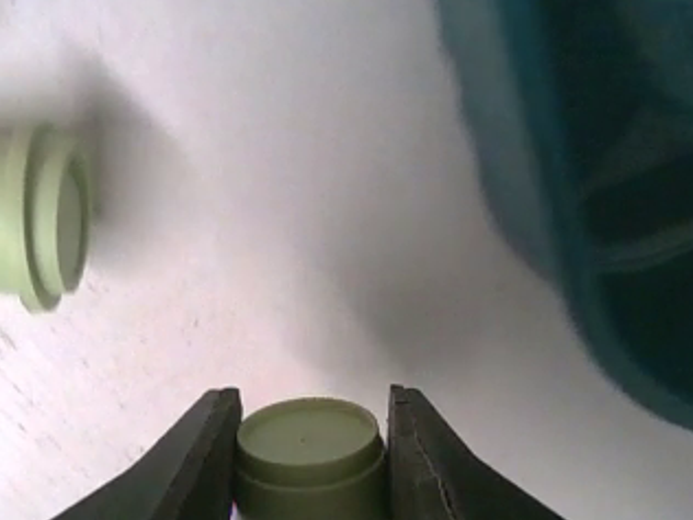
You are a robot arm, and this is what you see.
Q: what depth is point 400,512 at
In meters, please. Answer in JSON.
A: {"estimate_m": 0.112}
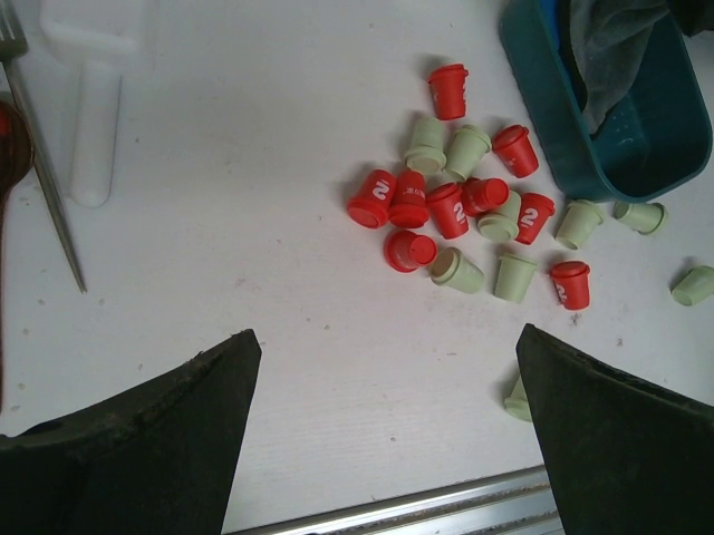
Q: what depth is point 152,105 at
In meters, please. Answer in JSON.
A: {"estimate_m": 0.332}
